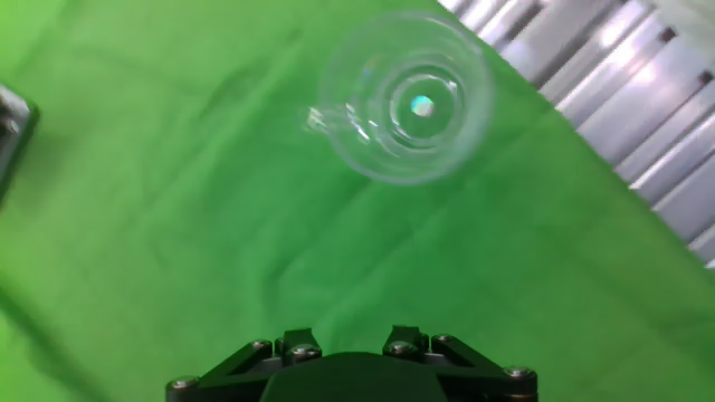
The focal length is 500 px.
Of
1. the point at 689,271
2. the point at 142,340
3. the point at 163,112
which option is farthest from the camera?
the point at 142,340

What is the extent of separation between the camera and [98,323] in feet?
1.54

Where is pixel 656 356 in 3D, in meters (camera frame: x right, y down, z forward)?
(0.222, 0.121, 0.382)

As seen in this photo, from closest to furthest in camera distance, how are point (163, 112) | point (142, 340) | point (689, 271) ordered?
point (689, 271) < point (163, 112) < point (142, 340)

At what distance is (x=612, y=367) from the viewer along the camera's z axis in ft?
1.28

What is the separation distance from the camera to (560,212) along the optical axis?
0.38 metres

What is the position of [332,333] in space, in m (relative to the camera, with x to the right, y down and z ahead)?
(-0.024, 0.117, 0.430)

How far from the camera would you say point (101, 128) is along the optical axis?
1.445ft

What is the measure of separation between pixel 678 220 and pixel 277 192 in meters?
0.31

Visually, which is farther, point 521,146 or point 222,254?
point 222,254

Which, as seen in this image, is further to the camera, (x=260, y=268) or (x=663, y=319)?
(x=260, y=268)

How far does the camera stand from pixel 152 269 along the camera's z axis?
0.45 meters

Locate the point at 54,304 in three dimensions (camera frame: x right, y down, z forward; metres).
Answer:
(-0.288, 0.101, 0.475)

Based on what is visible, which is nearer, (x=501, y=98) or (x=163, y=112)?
(x=501, y=98)

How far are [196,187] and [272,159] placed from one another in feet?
0.24

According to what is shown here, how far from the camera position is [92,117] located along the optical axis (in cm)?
44.0

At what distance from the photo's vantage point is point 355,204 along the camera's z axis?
412 millimetres

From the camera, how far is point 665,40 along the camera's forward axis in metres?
0.36

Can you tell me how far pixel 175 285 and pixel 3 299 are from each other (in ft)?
0.59

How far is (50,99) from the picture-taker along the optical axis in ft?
1.46

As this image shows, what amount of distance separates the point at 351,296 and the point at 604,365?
20.4 centimetres

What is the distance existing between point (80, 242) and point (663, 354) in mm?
494

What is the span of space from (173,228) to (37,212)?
0.14 m
